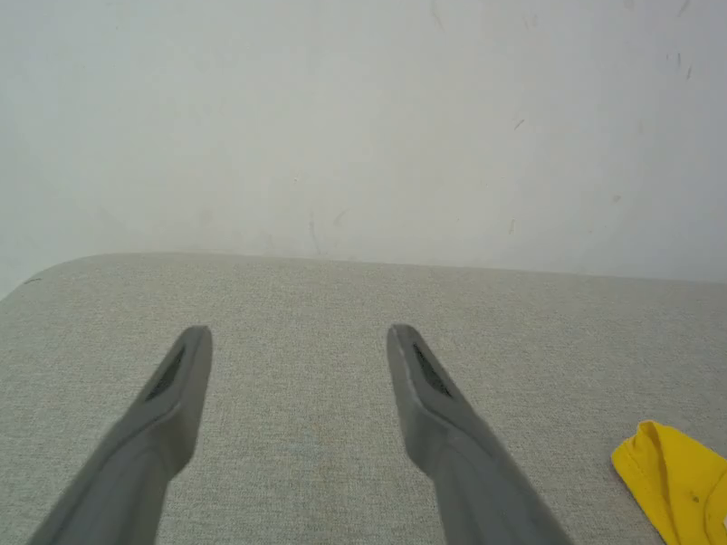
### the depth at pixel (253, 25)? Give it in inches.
18.4 in.

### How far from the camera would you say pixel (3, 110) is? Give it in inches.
19.2 in.

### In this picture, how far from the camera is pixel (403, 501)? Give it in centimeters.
22.1 cm.

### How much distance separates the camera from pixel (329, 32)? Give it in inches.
18.7 in.

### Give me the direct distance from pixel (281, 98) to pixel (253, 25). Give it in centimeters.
8.0 cm.

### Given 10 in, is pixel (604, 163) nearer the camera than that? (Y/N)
N.

